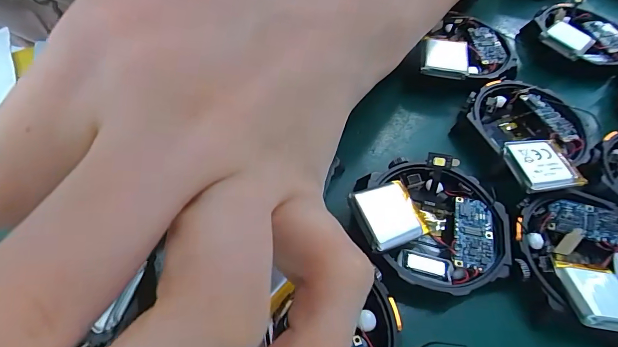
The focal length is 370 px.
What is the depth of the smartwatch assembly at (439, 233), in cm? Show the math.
Edges: (353, 223), (509, 222)
Physical size ≈ 5.3 cm
Size in the image = √((509 − 353)² + (223 − 222)²) = 156 px
Depth = focal length × physical size ÷ size in the image = 370 × 5.3 ÷ 156 = 12.6 cm
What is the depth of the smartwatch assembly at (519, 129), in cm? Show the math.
Edges: (494, 80), (579, 186)
Physical size ≈ 5.6 cm
Size in the image = √((579 − 494)² + (186 − 80)²) = 136 px
Depth = focal length × physical size ÷ size in the image = 370 × 5.6 ÷ 136 = 15.2 cm
